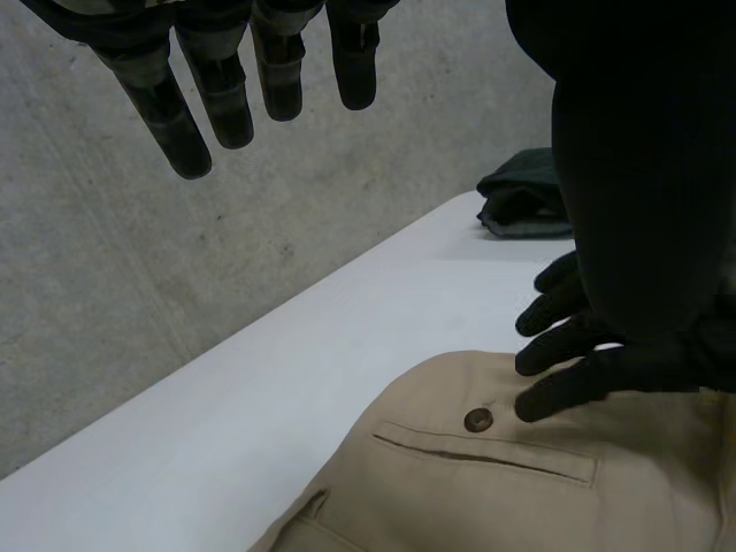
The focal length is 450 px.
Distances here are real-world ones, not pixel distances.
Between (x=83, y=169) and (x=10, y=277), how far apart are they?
153 mm

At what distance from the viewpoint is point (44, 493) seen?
46.6 centimetres

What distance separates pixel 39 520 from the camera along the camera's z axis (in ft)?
1.390

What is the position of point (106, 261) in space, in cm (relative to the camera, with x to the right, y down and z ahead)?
(-34.2, -2.4, 58.3)

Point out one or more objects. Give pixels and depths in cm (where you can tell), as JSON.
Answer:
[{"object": "black cloth", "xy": [529, 201], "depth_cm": 60.4}, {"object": "button", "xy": [478, 419]}]

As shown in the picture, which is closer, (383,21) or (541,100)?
(383,21)

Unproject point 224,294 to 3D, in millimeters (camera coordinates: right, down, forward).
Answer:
(-219, 23, 683)

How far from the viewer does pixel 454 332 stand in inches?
18.11

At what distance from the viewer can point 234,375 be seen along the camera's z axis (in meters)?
0.555

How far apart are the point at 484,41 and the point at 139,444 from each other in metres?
1.006

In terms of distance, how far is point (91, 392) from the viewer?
58.4cm

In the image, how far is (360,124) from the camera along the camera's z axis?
2.656 ft

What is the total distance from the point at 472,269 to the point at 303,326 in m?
0.239

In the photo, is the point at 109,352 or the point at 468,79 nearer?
the point at 109,352

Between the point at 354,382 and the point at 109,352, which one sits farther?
the point at 109,352

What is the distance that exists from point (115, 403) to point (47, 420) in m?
0.075

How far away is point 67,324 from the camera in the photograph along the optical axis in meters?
0.562

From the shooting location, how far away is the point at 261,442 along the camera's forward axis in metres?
0.408
